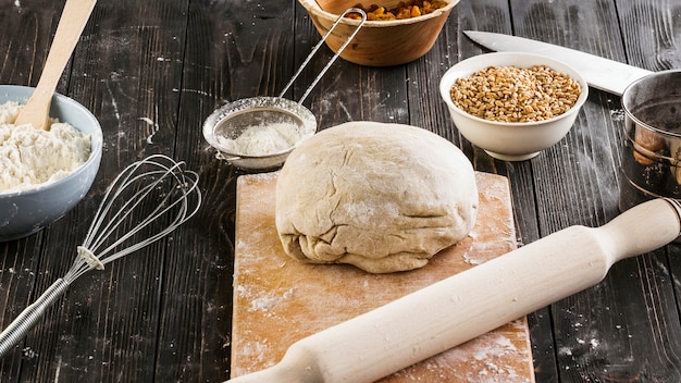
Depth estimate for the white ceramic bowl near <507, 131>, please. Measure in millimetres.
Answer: It's about 1360 millimetres away.
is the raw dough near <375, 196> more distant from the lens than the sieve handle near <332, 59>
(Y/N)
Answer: N.
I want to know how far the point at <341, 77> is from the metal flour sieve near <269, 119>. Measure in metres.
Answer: About 0.14 metres.
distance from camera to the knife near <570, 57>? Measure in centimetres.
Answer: Close to 151 centimetres.
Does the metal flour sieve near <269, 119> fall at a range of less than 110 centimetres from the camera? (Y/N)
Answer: N.
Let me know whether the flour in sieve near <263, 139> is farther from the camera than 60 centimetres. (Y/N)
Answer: Y.
